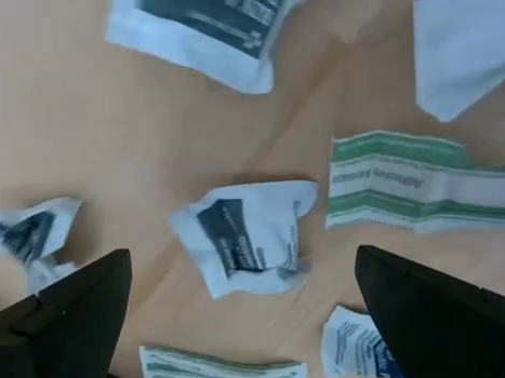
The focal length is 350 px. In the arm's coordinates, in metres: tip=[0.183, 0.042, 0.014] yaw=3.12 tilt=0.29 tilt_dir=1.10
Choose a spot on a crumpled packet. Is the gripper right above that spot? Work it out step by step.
Crumpled packet: pixel (247, 234)
Spot straight below the gripper: (245, 216)
Gap right in the image ≈ 0.001 m
Gap up in the image ≈ -0.008 m
Image right, in the arm's axes = (cos(yaw), sin(yaw)) = (cos(3.12), sin(3.12)) = (-1.000, 0.022)
Image up, in the arm's axes = (-sin(yaw), cos(yaw)) = (-0.022, -1.000)
Move = gap right × image right + gap up × image up = 0.001 × (-1.000, 0.022) + (-0.008) × (-0.022, -1.000) = (-0.001, 0.008) m
New position = tip + move = (0.183, 0.042) + (-0.001, 0.008) = (0.182, 0.050) m
Distance to move = √((-0.001)² + 0.008²) = 0.008 m
Lined up (within 0.02 m)? 0.008 < 0.02, so yes
